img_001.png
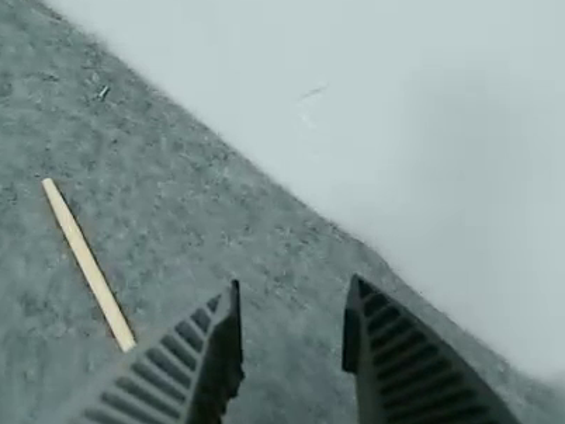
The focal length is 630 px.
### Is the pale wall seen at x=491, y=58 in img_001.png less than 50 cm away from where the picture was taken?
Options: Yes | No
Yes

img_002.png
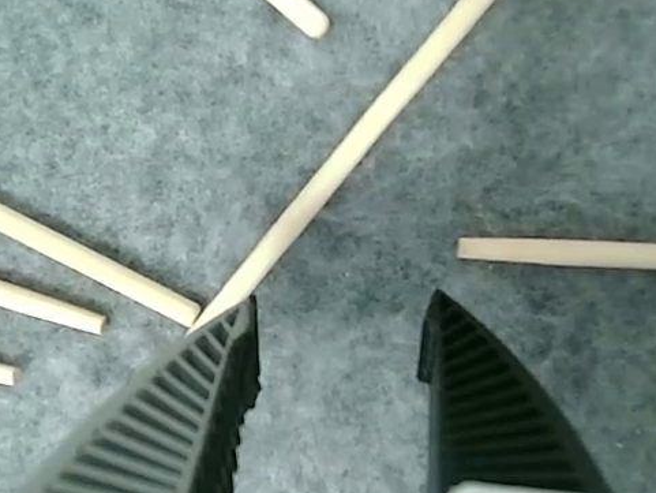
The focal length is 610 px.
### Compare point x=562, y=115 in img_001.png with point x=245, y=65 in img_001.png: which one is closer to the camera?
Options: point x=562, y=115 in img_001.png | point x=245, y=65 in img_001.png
point x=562, y=115 in img_001.png

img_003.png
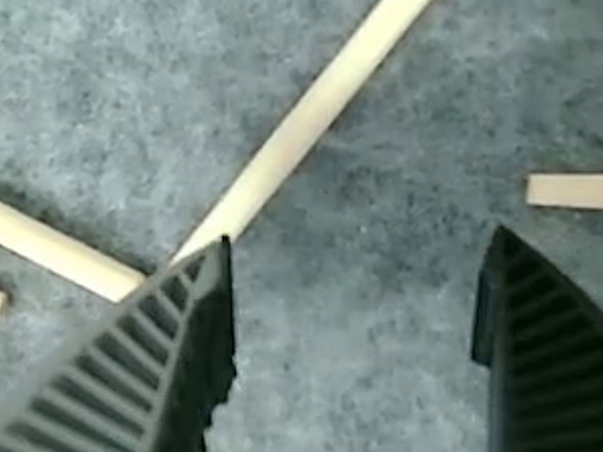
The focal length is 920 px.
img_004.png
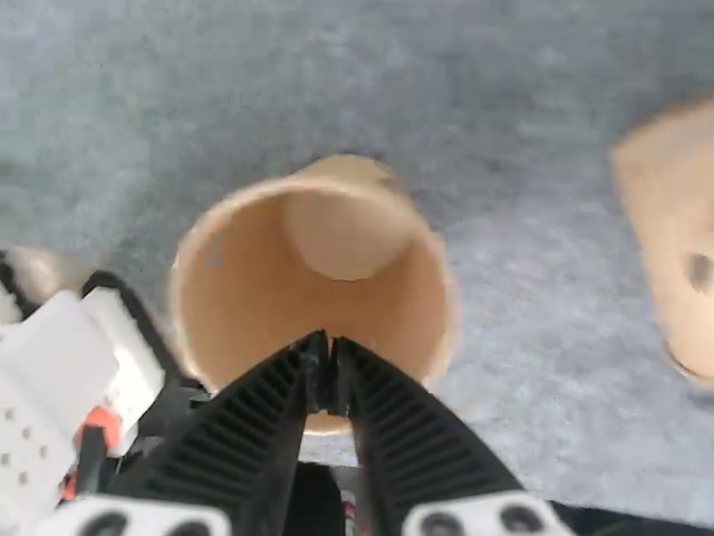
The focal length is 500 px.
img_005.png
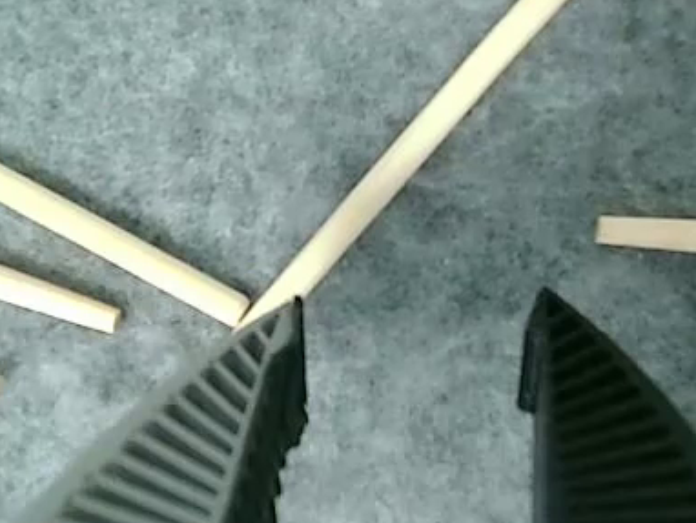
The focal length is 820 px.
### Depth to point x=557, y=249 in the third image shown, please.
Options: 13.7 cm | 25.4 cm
13.7 cm

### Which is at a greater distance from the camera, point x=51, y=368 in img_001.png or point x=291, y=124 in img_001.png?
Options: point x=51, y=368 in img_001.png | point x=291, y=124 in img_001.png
point x=291, y=124 in img_001.png

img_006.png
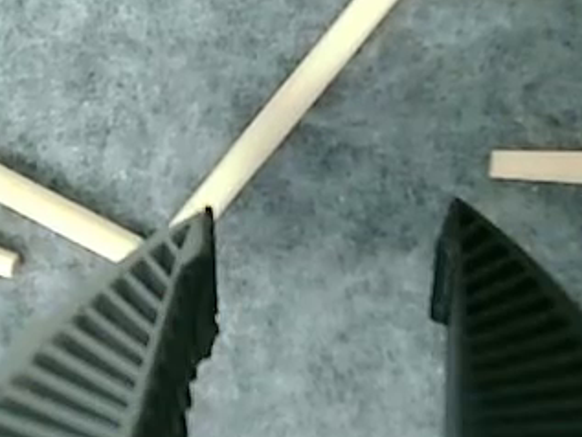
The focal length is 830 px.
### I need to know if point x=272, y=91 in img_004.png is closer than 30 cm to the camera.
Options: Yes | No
Yes

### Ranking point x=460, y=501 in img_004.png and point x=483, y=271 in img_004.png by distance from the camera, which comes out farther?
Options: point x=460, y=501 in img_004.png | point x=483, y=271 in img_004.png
point x=483, y=271 in img_004.png

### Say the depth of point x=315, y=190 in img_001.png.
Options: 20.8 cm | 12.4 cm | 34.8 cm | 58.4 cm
34.8 cm

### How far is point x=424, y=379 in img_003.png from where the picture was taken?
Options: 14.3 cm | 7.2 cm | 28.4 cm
14.3 cm

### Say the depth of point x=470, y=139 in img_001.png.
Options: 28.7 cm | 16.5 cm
28.7 cm

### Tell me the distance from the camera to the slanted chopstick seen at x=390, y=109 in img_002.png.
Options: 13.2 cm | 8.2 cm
13.2 cm

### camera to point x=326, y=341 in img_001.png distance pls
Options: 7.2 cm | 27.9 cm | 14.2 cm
27.9 cm

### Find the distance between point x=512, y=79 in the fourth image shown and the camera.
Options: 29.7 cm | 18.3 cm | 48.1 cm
18.3 cm

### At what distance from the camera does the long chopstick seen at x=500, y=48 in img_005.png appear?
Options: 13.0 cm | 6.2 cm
13.0 cm

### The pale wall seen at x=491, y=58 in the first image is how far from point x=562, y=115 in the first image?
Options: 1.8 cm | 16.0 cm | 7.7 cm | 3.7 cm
3.7 cm

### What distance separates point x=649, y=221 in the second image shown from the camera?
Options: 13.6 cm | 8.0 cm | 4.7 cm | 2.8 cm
13.6 cm

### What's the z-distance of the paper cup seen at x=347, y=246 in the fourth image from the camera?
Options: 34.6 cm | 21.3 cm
21.3 cm

